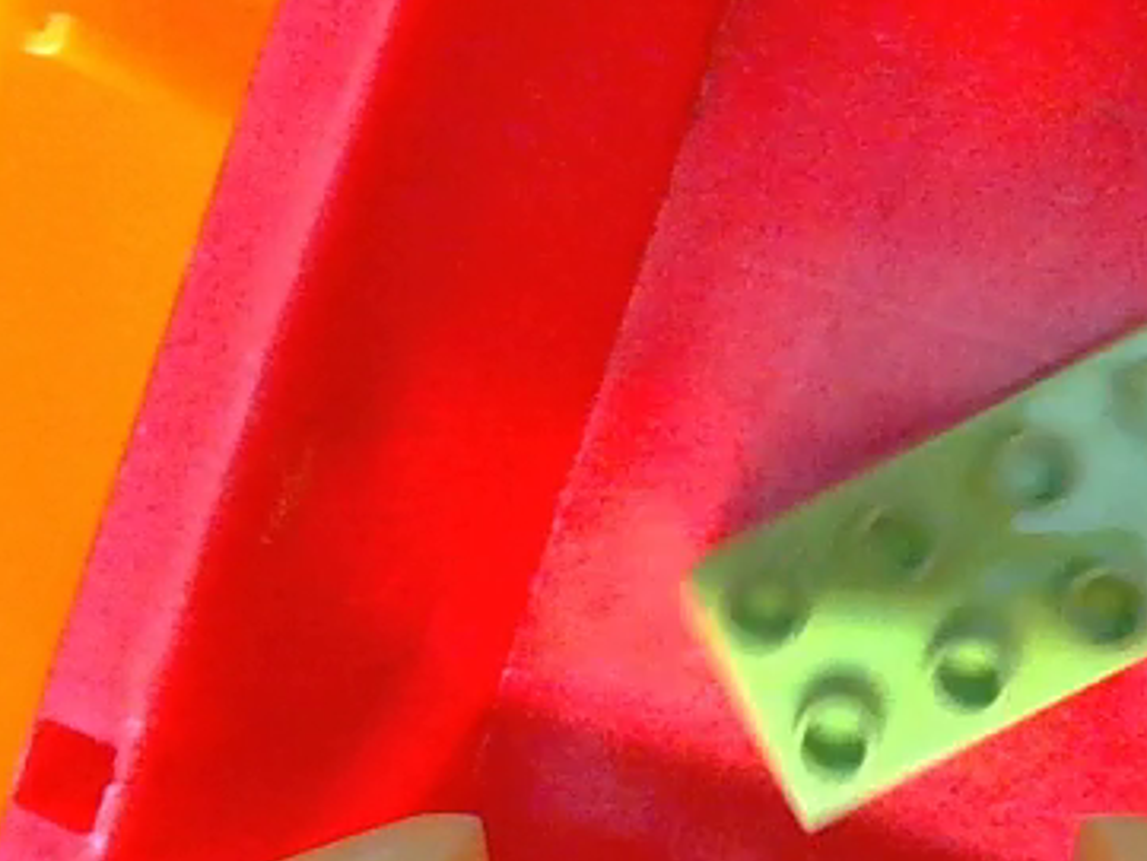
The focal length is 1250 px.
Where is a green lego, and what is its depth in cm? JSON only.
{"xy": [1011, 563], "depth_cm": 13.2}
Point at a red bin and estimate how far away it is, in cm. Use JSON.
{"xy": [535, 281], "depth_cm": 12.5}
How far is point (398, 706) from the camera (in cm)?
12.7
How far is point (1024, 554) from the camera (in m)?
0.132
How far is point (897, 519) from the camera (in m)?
0.134
